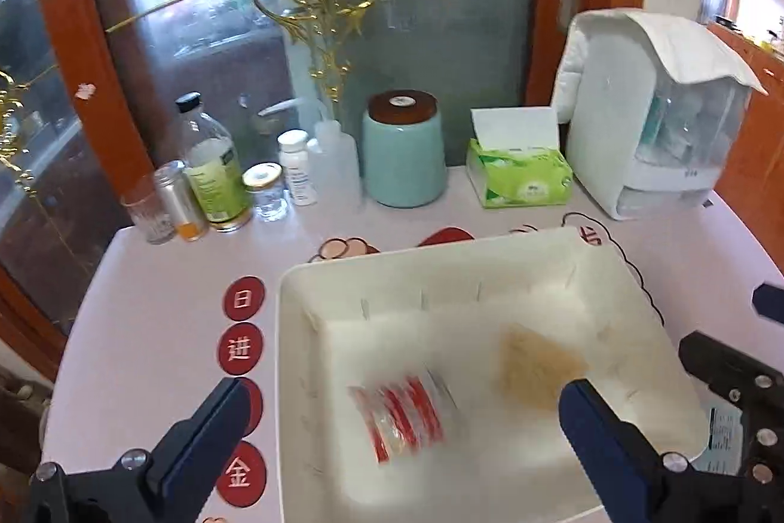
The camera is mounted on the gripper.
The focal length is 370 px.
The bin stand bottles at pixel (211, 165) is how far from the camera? 15.7 inches.
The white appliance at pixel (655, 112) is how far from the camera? 13.2 inches.
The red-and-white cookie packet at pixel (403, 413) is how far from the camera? 12.3 inches.
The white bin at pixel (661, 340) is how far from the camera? 10.0 inches.
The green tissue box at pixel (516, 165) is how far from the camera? 17.6 inches.
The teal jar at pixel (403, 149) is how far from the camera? 16.7 inches.
